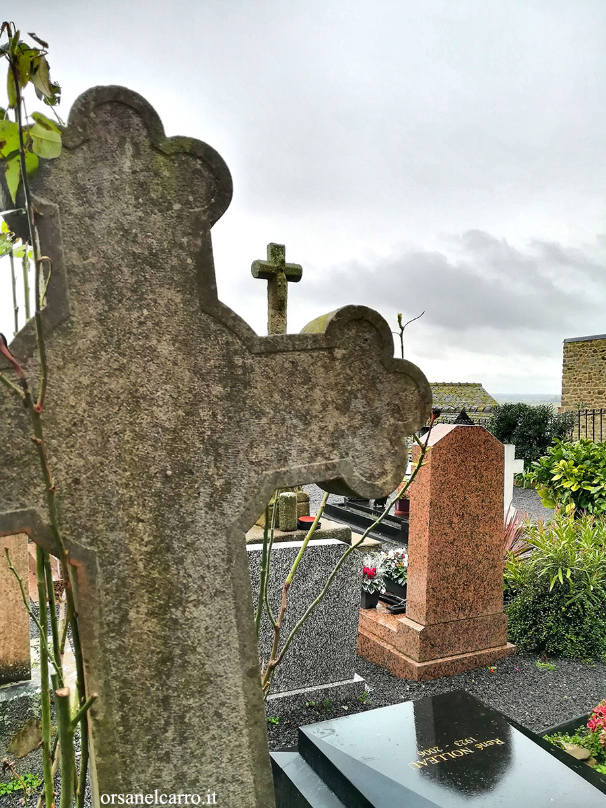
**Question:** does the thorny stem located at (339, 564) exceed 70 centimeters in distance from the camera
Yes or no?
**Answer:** Yes.

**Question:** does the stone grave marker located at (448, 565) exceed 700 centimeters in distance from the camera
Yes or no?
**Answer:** No.

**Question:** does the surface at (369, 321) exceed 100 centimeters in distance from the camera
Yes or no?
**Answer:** Yes.

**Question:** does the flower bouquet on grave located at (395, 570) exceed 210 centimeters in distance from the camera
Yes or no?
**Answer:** Yes.

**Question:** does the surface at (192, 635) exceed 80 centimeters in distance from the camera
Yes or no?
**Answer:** Yes.

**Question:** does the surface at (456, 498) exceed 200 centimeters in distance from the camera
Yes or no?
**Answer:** Yes.

